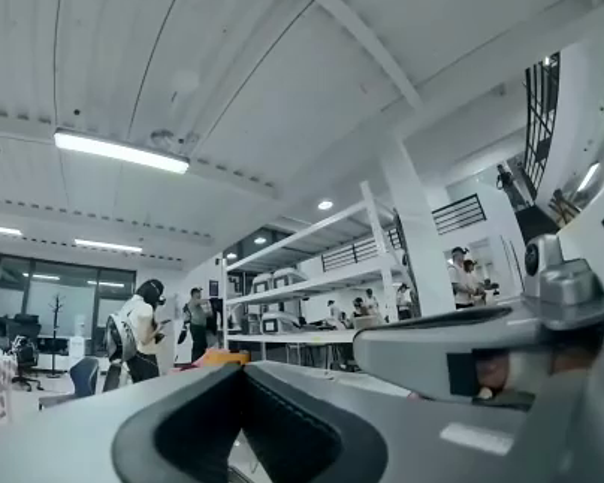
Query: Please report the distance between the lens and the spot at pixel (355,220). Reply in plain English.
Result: It's 1.89 m away.
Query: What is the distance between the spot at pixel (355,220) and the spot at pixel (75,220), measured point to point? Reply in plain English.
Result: That's roughly 4.10 m.
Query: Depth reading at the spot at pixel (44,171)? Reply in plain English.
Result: That's 1.52 m.
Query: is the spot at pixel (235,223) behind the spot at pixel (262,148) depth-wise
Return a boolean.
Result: true
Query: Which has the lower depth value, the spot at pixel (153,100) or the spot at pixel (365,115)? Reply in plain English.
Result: That's the spot at pixel (153,100).
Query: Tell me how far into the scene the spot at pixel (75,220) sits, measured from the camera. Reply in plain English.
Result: 2.47 m or so.
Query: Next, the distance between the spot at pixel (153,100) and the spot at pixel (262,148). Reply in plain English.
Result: Roughly 1.22 m.
